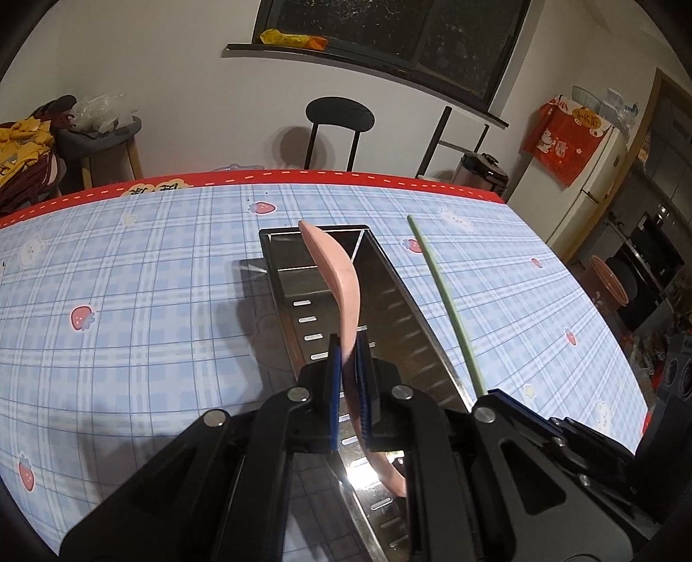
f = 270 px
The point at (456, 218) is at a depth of forty centimetres.
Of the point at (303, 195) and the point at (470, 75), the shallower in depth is the point at (303, 195).
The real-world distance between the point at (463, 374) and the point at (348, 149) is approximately one hundred eleven centimetres.
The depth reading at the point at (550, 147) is one hundred eighteen centimetres.
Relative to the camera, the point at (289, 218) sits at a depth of twenty-eight centimetres.
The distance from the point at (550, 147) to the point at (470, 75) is sixty-nine centimetres.
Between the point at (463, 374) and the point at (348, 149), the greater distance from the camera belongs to the point at (348, 149).
